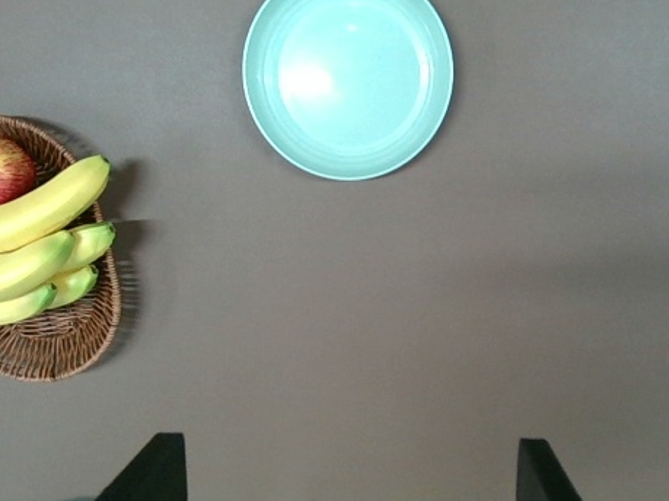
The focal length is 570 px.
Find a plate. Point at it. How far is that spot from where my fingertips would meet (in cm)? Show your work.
Where the fingertips would meet: pixel (352, 470), depth ≈ 16.4 cm
Plate: pixel (349, 64), depth ≈ 54.6 cm
Ahead = object depth − fingertip depth = 54.6 − 16.4 = 38.2 cm
Right of the fingertips ≈ -2.7 cm
Down from the fingertips ≈ -24.8 cm
Total distance = √(ahead² + right² + down²) = √(38.2² + (-2.7)² + (-24.8)²) = 45.6 cm
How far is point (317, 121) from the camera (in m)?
0.558
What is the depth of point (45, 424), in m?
0.647
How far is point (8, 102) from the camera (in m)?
0.562
